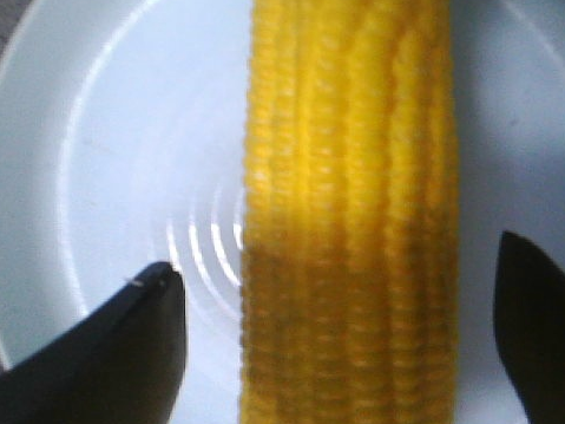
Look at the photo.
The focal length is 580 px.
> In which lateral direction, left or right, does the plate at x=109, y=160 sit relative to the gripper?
Left
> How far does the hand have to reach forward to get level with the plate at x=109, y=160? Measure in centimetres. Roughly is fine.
6 cm
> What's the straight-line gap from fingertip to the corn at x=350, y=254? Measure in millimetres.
13 mm
